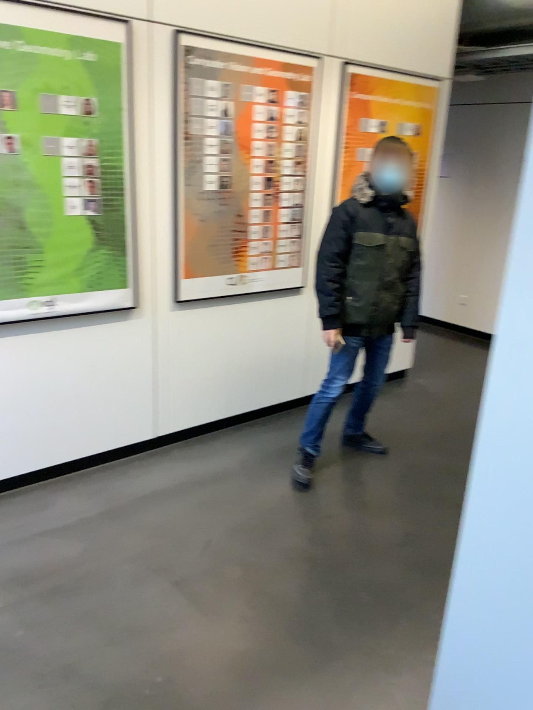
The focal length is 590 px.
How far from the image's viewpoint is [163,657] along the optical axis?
1958 mm

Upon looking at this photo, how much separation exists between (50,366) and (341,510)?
1.56 m

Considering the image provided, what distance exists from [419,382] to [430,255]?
99cm

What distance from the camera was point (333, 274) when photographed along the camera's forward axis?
9.64 ft

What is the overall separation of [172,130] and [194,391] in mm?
1426

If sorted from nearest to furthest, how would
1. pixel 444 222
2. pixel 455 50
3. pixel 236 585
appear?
pixel 236 585, pixel 455 50, pixel 444 222

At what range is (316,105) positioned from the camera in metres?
3.29

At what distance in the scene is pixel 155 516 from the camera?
8.93ft

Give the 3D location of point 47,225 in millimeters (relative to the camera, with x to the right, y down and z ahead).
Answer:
(-963, -541, 2604)

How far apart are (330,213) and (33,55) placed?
1485 millimetres

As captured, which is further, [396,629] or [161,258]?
[161,258]

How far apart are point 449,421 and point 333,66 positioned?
2.29 m

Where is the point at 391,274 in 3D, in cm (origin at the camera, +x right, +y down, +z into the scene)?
(63, -36, 294)

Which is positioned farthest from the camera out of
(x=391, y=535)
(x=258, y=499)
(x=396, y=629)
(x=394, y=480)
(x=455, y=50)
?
(x=455, y=50)

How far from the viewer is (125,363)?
308 cm

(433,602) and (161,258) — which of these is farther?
(161,258)

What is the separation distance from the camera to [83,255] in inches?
109

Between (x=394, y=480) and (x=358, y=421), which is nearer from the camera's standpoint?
(x=394, y=480)

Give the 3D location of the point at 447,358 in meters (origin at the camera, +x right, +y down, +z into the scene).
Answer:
(1.54, 0.09, 5.00)

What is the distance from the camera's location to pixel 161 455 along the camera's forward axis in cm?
328

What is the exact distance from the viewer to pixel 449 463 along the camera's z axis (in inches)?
132

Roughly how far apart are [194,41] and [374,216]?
3.90 ft

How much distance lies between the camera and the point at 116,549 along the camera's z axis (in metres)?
2.47
